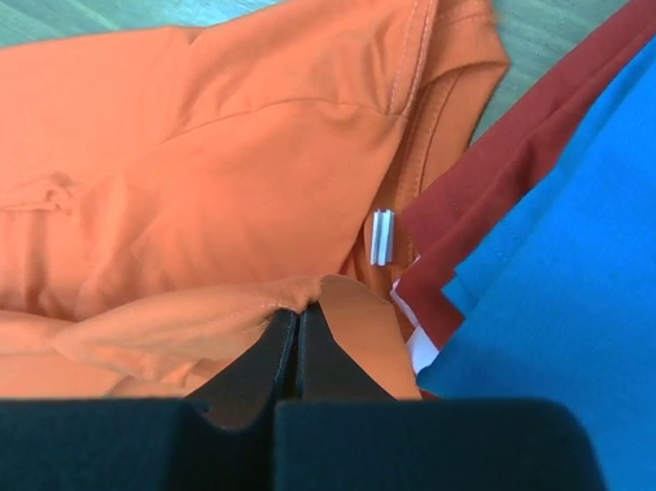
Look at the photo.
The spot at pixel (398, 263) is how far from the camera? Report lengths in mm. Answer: ~256 millimeters
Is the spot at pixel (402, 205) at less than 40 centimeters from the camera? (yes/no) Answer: Yes
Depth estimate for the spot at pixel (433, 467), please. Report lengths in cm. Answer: ~3.1 centimeters
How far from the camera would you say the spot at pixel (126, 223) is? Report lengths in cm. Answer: ~30.4 centimeters
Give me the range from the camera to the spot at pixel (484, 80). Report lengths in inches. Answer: ~9.2 inches
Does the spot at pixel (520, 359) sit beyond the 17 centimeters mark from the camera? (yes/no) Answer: No
